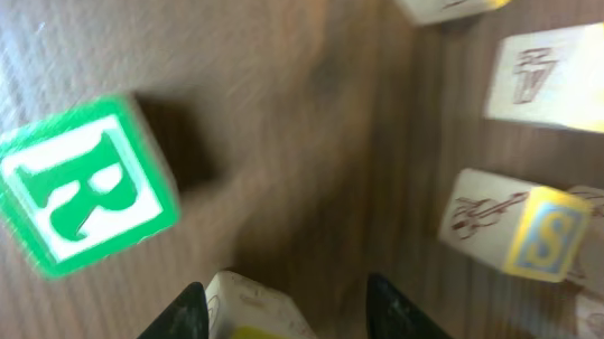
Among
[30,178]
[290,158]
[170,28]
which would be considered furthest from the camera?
[290,158]

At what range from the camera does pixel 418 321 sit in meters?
0.069

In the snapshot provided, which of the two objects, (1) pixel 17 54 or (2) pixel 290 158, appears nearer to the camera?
(1) pixel 17 54

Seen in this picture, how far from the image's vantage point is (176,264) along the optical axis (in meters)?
0.110

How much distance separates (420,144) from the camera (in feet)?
0.439

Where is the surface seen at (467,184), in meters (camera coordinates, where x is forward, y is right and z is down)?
(0.139, 0.061, 0.005)

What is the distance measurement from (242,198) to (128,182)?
1.77 inches

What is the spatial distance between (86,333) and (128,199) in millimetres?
61

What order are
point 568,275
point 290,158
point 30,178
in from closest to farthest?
1. point 30,178
2. point 290,158
3. point 568,275

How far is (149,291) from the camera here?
10.8 centimetres

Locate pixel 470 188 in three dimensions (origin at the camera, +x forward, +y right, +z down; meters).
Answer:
(0.138, 0.061, 0.007)

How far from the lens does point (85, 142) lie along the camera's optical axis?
68 millimetres

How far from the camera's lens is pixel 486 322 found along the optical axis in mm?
169

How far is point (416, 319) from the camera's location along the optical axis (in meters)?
0.070

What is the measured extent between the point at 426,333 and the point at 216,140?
7.3 centimetres

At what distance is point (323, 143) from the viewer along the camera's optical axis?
119 mm

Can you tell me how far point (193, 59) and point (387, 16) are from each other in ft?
0.206

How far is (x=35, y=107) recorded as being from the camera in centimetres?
8.7

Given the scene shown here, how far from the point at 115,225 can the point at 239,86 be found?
5.3cm

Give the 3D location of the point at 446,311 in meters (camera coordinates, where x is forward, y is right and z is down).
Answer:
(0.157, 0.061, 0.061)

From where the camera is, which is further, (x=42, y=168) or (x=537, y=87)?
(x=537, y=87)

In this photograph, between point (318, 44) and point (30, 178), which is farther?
point (318, 44)

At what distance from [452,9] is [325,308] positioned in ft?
0.347
